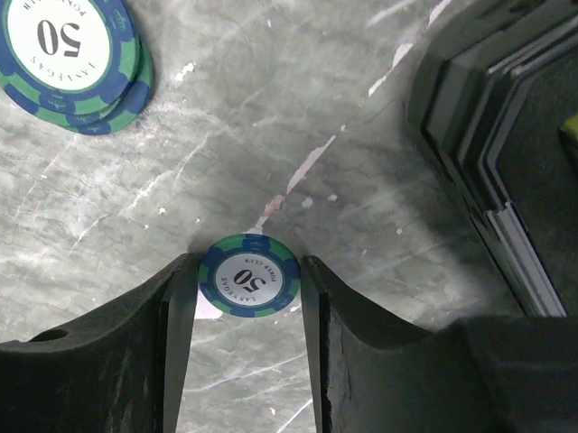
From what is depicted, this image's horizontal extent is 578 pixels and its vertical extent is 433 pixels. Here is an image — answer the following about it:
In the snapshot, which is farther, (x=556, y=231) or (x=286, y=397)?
(x=286, y=397)

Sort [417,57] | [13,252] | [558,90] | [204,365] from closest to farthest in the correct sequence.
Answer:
[558,90] → [417,57] → [13,252] → [204,365]

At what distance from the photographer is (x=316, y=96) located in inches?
4.72

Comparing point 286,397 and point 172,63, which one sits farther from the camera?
point 286,397

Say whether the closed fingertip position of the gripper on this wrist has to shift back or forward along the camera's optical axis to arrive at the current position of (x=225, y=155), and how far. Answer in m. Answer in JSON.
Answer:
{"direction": "back", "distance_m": 0.020}

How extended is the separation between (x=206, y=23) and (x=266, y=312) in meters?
0.106

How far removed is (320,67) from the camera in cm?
11.6

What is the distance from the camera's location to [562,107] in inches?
2.91

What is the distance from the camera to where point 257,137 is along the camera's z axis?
12.6 cm

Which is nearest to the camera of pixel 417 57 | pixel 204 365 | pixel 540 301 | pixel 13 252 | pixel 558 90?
pixel 558 90

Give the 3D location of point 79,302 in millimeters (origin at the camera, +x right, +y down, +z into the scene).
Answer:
(-88, 36, 159)

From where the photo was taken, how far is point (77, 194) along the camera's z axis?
134 mm

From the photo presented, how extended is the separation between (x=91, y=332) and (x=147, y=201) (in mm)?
71

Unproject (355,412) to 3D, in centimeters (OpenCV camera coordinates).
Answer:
(1.0, 3.1, 6.2)

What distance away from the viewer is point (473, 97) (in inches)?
2.87

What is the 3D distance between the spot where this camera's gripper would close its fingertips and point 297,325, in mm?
40

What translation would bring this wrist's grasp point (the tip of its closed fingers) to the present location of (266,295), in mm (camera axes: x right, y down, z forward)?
(6, 13, 4)

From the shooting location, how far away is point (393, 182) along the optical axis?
13.6cm

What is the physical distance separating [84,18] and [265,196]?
7.4 centimetres

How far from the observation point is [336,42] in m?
0.113

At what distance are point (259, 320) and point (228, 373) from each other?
0.125ft

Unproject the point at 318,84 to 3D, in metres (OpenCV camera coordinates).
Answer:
(0.009, -0.040, 0.118)

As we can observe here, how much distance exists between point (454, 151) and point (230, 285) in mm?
99

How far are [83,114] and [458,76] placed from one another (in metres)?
0.096

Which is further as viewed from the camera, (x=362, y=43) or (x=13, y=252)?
(x=13, y=252)

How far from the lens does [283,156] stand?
0.129m

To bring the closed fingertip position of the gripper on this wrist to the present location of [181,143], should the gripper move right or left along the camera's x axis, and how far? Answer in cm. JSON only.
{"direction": "left", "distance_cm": 2.0}
